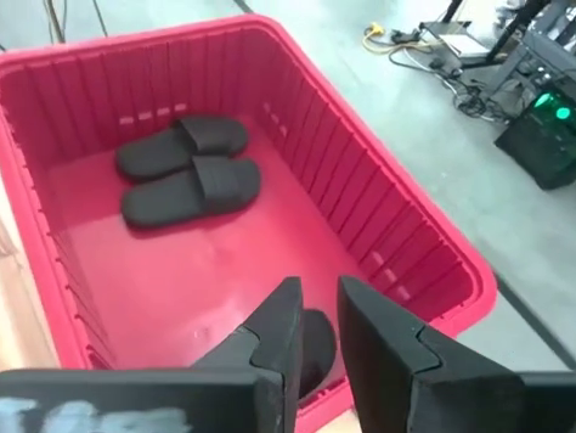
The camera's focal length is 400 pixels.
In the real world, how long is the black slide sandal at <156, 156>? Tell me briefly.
234 mm.
